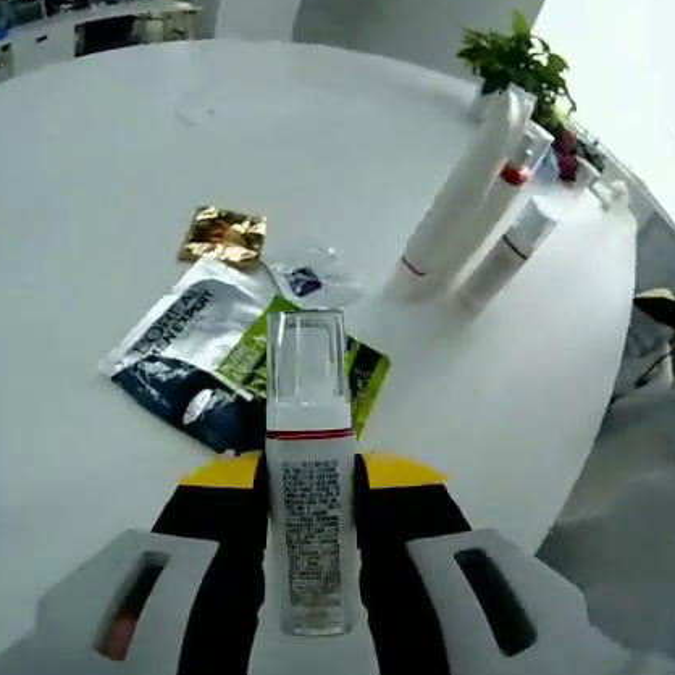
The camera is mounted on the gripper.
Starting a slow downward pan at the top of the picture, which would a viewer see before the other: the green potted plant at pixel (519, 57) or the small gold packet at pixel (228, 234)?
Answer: the green potted plant
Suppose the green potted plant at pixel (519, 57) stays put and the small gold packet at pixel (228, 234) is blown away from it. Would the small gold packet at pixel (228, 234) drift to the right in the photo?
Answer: no
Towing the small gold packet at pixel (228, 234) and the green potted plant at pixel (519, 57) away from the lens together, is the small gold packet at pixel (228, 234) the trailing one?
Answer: yes
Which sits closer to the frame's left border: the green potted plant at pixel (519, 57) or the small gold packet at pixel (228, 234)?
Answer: the small gold packet
